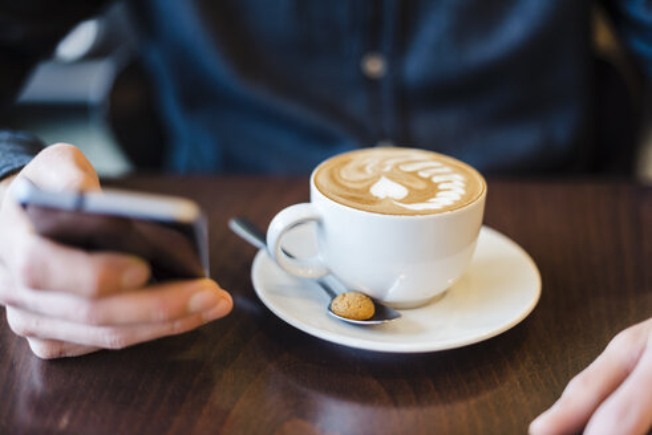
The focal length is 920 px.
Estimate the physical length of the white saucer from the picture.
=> around 14.9cm
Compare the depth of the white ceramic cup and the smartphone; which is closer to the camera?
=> the smartphone
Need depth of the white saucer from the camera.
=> around 48.5cm
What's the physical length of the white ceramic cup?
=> around 10.8cm
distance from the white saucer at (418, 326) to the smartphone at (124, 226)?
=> around 17.0cm
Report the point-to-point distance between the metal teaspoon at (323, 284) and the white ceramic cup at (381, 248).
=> around 6.1cm
